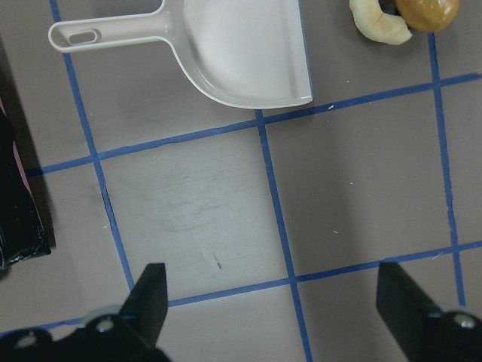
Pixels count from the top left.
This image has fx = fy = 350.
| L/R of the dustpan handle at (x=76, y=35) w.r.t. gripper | left |
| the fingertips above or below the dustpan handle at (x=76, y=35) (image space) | below |
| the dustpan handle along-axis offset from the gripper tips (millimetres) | 270 |
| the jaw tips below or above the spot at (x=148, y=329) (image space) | above |
